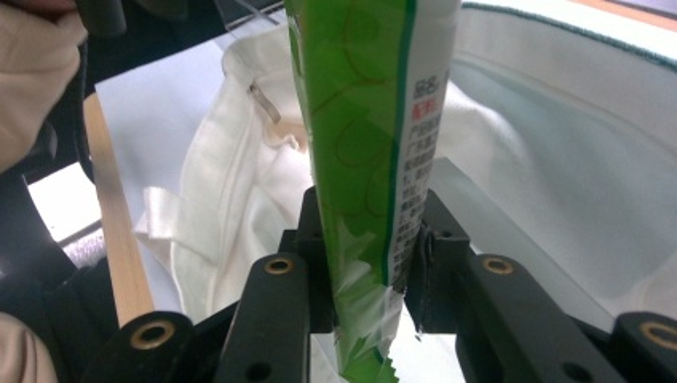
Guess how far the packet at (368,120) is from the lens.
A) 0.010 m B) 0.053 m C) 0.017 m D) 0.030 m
B
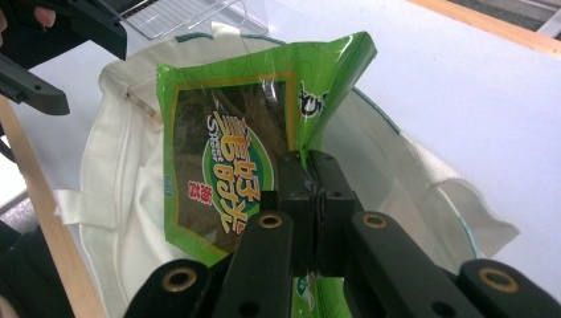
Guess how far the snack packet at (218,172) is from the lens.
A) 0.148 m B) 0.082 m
A
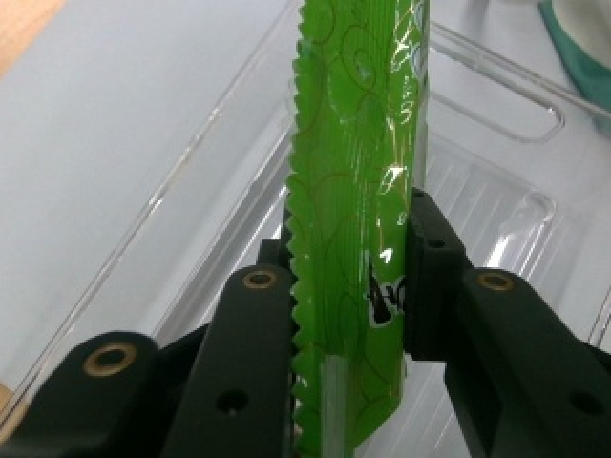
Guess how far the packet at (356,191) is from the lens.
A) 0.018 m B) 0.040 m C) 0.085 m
C
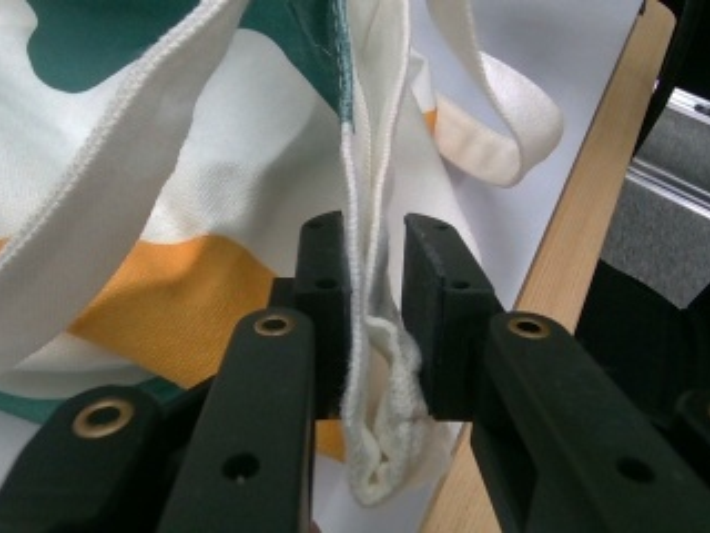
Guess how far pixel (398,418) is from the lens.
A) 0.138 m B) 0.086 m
B
